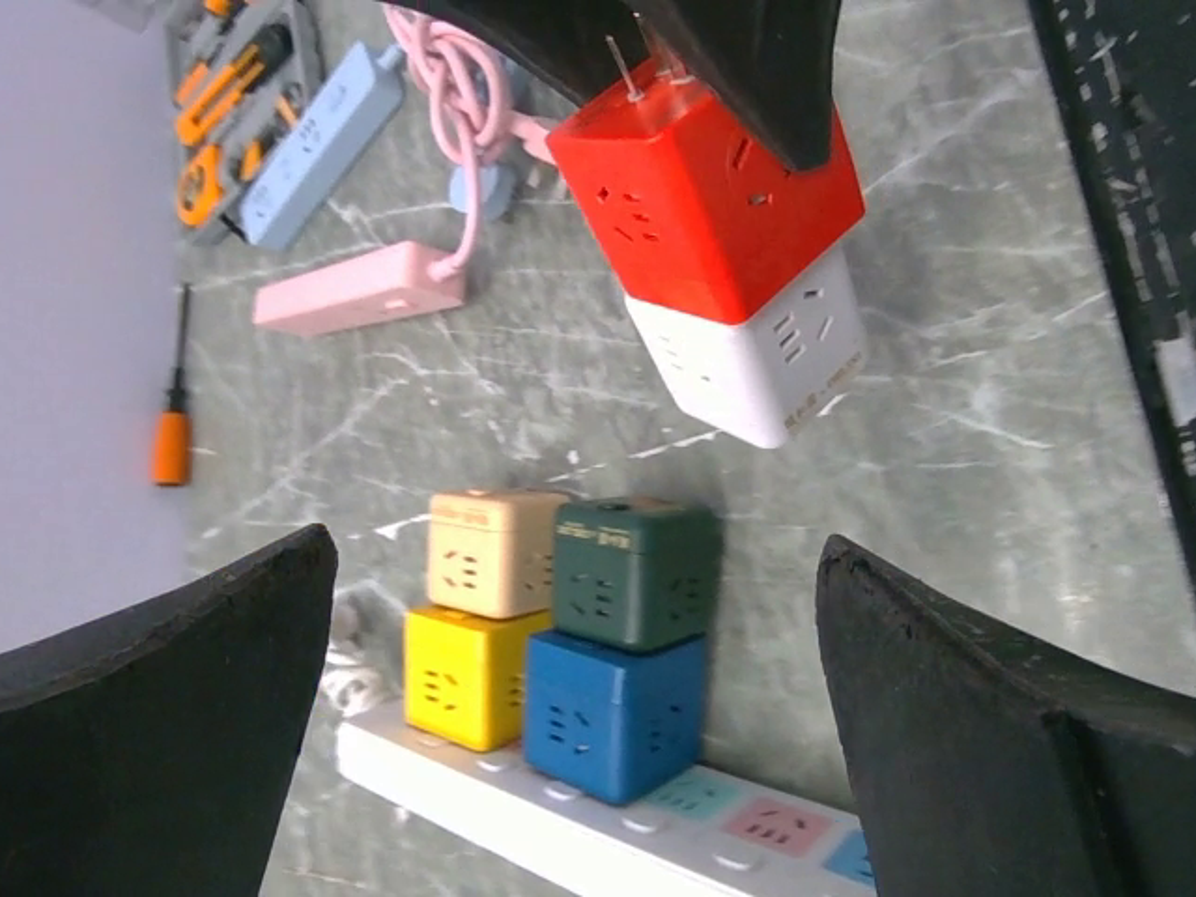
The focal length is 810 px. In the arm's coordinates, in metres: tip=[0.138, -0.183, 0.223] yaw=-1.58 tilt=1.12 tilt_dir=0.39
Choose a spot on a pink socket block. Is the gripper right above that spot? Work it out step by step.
Pink socket block: pixel (376, 288)
Where the gripper would land: (938, 542)
Error right in the image ≈ -0.285 m
Error up in the image ≈ 0.138 m
Image right, in the arm's axes = (cos(yaw), sin(yaw)) = (cos(-1.58), sin(-1.58)) = (-0.009, -1.000)
Image up, in the arm's axes = (-sin(yaw), cos(yaw)) = (1.000, -0.009)
Move = error right × image right + error up × image up = -0.285 × (-0.009, -1.000) + 0.138 × (1.000, -0.009) = (0.141, 0.284) m
New position = tip + move = (0.138, -0.183) + (0.141, 0.284) = (0.279, 0.101) m
Length of the move = √(0.141² + 0.284²) = 0.317 m
Lined up (within 0.02 m)? 0.317 ≥ 0.02, so no
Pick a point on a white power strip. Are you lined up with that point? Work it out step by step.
White power strip: pixel (718, 836)
Where the gripper would land: (938, 542)
Error right in the image ≈ -0.068 m
Error up in the image ≈ -0.113 m
Image right, in the arm's axes = (cos(yaw), sin(yaw)) = (cos(-1.58), sin(-1.58)) = (-0.009, -1.000)
Image up, in the arm's axes = (-sin(yaw), cos(yaw)) = (1.000, -0.009)
Move = error right × image right + error up × image up = -0.068 × (-0.009, -1.000) + (-0.113) × (1.000, -0.009) = (-0.112, 0.069) m
New position = tip + move = (0.138, -0.183) + (-0.112, 0.069) = (0.026, -0.114) m
Length of the move = √((-0.112)² + 0.069²) = 0.132 m
Lined up (within 0.02 m)? 0.132 ≥ 0.02, so no
